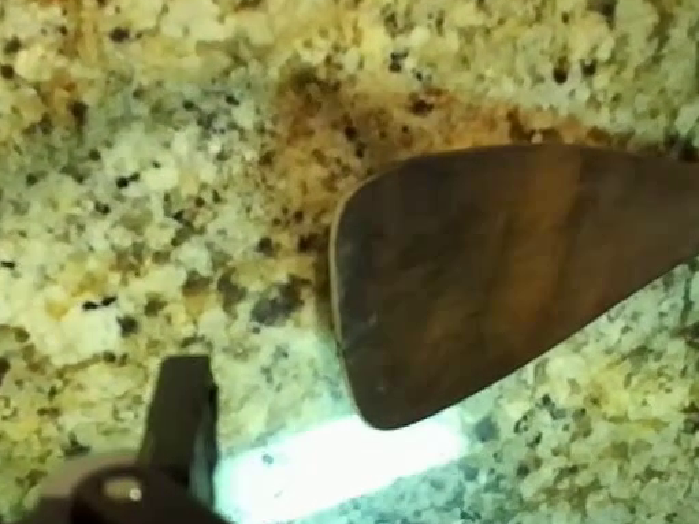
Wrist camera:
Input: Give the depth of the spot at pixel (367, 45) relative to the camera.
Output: 26.3 cm
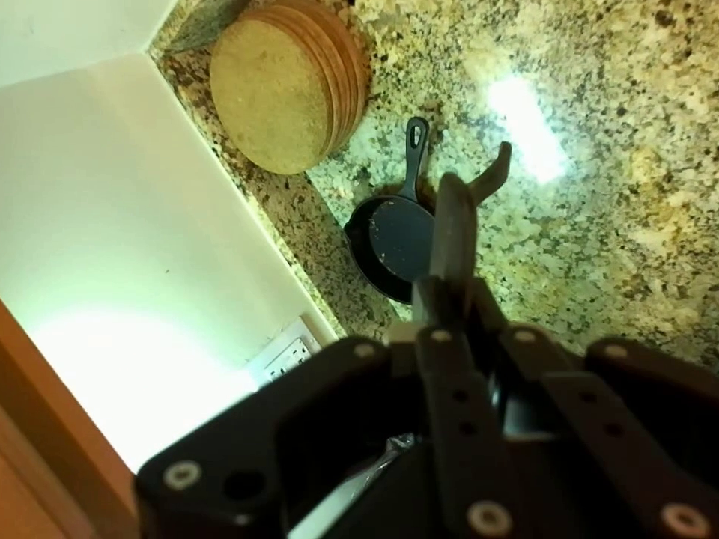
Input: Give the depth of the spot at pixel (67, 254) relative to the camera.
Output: 58.8 cm
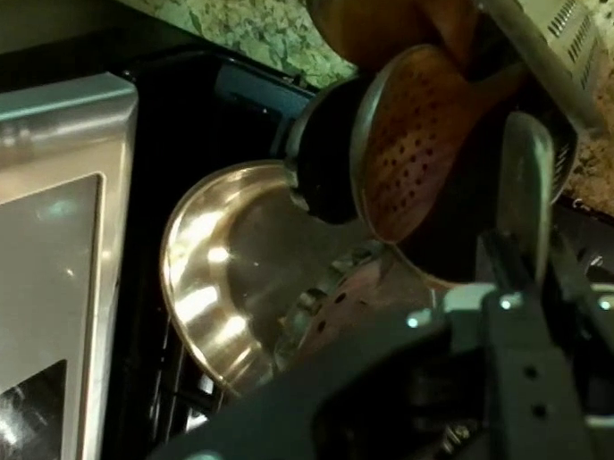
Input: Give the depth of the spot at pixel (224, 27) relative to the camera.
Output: 56.9 cm
